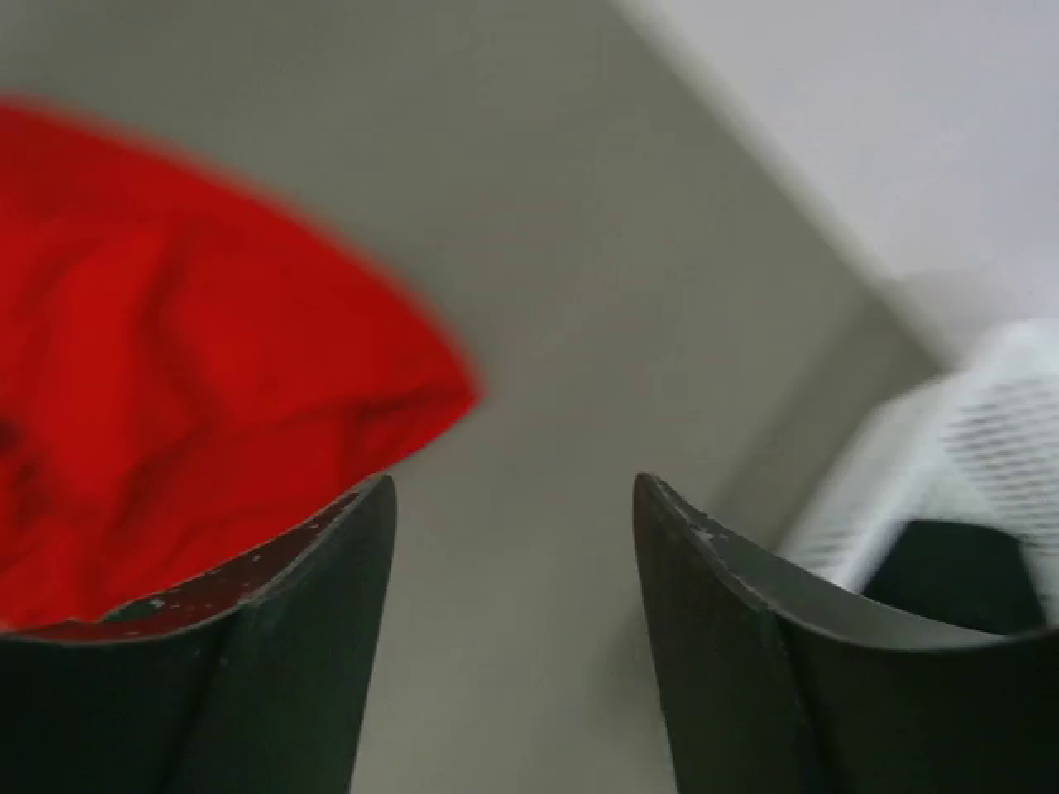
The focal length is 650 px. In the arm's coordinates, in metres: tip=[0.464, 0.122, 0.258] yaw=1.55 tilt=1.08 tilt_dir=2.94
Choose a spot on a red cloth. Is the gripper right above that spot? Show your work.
Red cloth: pixel (210, 368)
Spot straight below the gripper: (382, 506)
Error right in the picture ≈ -0.090 m
Error up in the picture ≈ 0.069 m
Picture right, in the arm's axes = (cos(yaw), sin(yaw)) = (cos(1.55), sin(1.55)) = (0.021, 1.000)
Picture up, in the arm's axes = (-sin(yaw), cos(yaw)) = (-1.000, 0.021)
Move = error right × picture right + error up × picture up = -0.090 × (0.021, 1.000) + 0.069 × (-1.000, 0.021) = (-0.071, -0.089) m
New position = tip + move = (0.464, 0.122) + (-0.071, -0.089) = (0.393, 0.033) m
Length of the move = √((-0.071)² + (-0.089)²) = 0.114 m
Lined up (within 0.02 m)? 0.114 ≥ 0.02, so no
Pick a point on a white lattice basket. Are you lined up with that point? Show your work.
White lattice basket: pixel (965, 447)
Spot straight below the gripper: (382, 506)
Error right in the picture ≈ 0.390 m
Error up in the picture ≈ 0.044 m
Picture right, in the arm's axes = (cos(yaw), sin(yaw)) = (cos(1.55), sin(1.55)) = (0.021, 1.000)
Picture up, in the arm's axes = (-sin(yaw), cos(yaw)) = (-1.000, 0.021)
Move = error right × picture right + error up × picture up = 0.390 × (0.021, 1.000) + 0.044 × (-1.000, 0.021) = (-0.036, 0.391) m
New position = tip + move = (0.464, 0.122) + (-0.036, 0.391) = (0.428, 0.513) m
Length of the move = √((-0.036)² + 0.391²) = 0.393 m
Lined up (within 0.02 m)? 0.393 ≥ 0.02, so no
